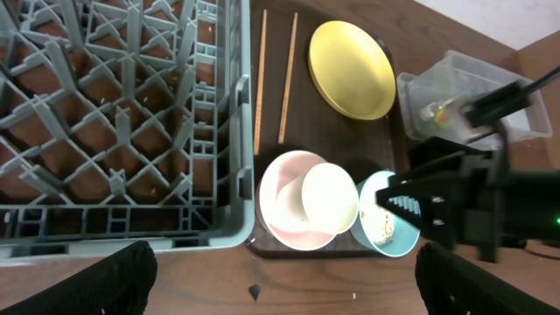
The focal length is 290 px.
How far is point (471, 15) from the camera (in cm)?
72.4
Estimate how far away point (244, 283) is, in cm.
33.3
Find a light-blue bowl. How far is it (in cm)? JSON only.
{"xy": [401, 245], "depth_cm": 42.4}
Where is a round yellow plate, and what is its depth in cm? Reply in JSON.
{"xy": [351, 70], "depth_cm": 50.2}
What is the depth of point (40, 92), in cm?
28.6
